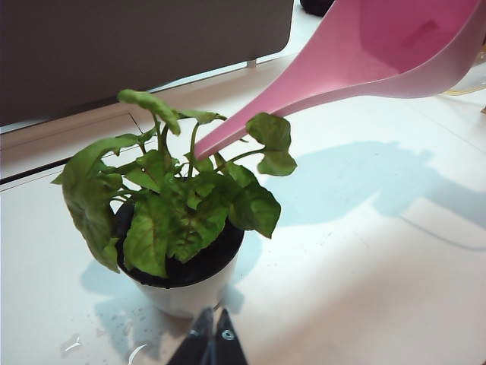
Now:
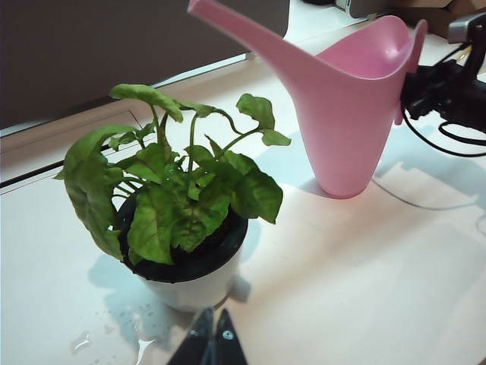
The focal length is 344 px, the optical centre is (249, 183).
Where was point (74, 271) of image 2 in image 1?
[67, 273]
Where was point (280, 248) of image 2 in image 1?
[274, 257]
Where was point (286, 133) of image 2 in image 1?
hidden
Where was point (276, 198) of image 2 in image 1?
[274, 212]
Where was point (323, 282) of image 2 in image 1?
[315, 293]
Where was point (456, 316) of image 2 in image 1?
[445, 333]
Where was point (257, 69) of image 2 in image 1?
[257, 77]
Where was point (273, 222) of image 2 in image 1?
[269, 236]
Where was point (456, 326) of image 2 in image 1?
[444, 343]
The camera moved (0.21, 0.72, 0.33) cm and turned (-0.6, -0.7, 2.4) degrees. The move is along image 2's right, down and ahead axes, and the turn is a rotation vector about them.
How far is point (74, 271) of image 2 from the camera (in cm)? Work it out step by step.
Match in image 1: (67, 273)
Lens distortion: small
Corrected for the turn = (67, 273) rotated by (0.6, 0.7, -2.4) degrees = (77, 276)
Disparity in y = 276 − 271 = 5 px, too small to triangulate
Estimated depth ≈ 45.0 cm
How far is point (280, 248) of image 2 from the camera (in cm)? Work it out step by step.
Match in image 1: (274, 257)
Lens distortion: small
Corrected for the turn = (274, 257) rotated by (0.6, 0.7, -2.4) degrees = (281, 252)
Disparity in y = 252 − 248 = 4 px, too small to triangulate
Estimated depth ≈ 47.0 cm
